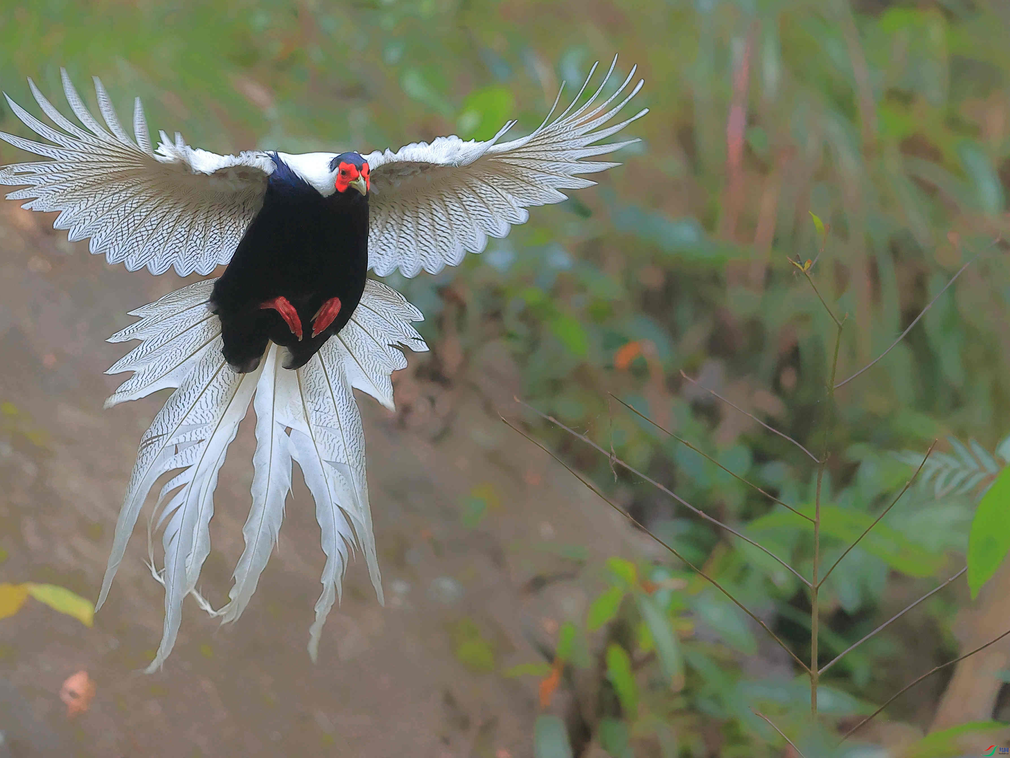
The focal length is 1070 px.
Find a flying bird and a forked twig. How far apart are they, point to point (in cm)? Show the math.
Flying bird: pixel (278, 301), depth ≈ 126.4 cm
Forked twig: pixel (654, 536), depth ≈ 128.3 cm
Difference in the image plane ≈ 52.6 cm
Depth difference = 128.3 − 126.4 = 1.9 cm
Straight-line distance = √(difference in the image plane² + depth difference²) = √(52.6² + 1.9²) = 52.6 cm
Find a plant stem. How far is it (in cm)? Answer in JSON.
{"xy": [817, 515], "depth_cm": 123.0}
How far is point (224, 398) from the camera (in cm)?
139.6
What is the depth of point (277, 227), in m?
1.234
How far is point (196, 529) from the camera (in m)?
1.356
